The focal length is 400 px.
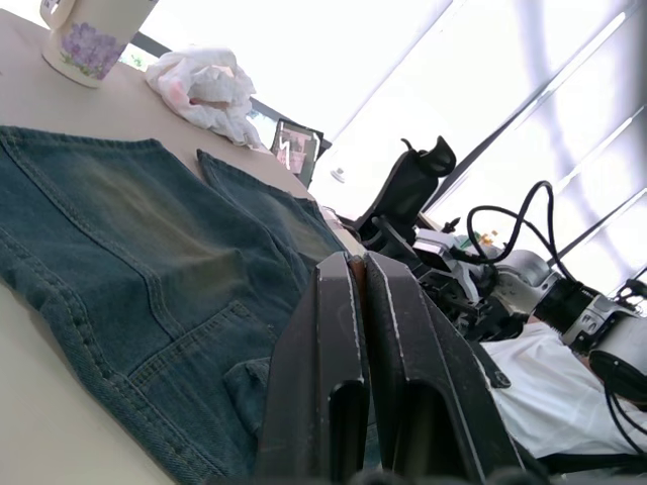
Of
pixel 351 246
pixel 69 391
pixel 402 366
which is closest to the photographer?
pixel 402 366

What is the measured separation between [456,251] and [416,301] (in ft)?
1.289

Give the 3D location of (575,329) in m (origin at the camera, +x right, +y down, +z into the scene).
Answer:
(0.261, 0.091, 0.408)

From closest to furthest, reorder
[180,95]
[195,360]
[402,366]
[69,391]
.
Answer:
[402,366] → [69,391] → [195,360] → [180,95]

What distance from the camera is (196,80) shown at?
2.068 feet

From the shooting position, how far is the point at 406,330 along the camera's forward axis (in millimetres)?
66

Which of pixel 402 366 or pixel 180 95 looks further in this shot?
pixel 180 95

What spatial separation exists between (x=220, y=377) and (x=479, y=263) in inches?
11.77

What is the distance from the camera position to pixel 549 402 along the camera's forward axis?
1.075 meters

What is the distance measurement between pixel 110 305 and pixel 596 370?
450 mm

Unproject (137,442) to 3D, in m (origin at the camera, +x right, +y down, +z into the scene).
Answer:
(-0.095, 0.103, 0.202)

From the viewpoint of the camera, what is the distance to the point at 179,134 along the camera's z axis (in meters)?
0.568

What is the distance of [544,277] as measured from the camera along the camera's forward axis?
0.429m

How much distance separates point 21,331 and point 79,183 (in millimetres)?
154

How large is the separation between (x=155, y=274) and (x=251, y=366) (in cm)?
10.1

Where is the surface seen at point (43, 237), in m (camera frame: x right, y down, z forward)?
(-0.179, -0.003, 0.252)

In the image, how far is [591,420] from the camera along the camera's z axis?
1.037m

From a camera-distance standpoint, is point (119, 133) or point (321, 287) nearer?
point (321, 287)

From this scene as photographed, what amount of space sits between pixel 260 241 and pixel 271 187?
0.225 metres

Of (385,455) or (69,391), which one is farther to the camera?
(69,391)

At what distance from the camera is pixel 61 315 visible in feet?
0.703

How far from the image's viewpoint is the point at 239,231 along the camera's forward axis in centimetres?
43.4

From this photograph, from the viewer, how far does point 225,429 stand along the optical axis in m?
0.233
